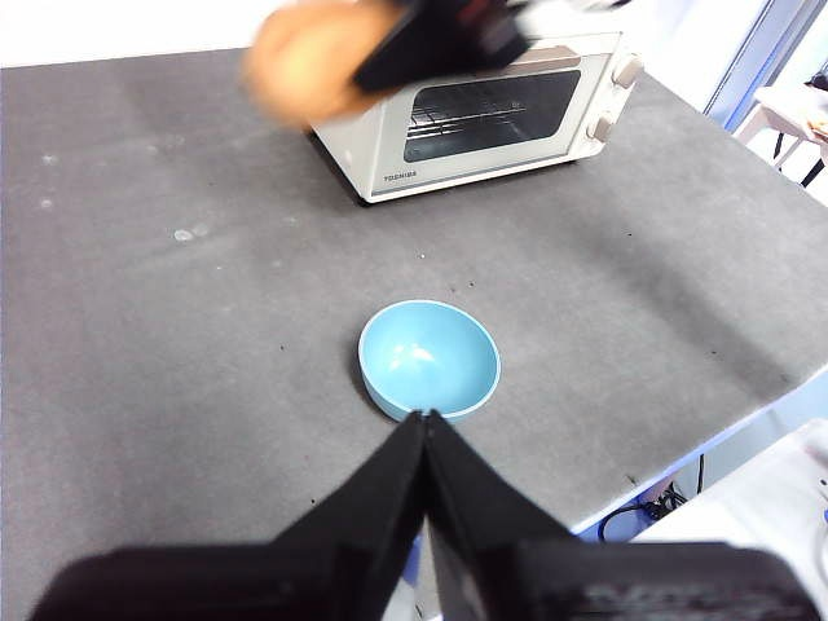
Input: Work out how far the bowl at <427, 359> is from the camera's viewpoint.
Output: 54.1 cm.
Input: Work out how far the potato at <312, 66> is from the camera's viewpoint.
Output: 25.5 cm.
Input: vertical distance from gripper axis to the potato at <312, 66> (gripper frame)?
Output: 8.1 cm up.
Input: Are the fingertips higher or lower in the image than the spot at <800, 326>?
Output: Lower.
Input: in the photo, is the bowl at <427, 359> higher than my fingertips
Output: Yes.
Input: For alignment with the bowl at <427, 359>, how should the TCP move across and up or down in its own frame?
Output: 0.3 cm right, 16.0 cm down.
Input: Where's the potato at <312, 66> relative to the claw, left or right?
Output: Left.
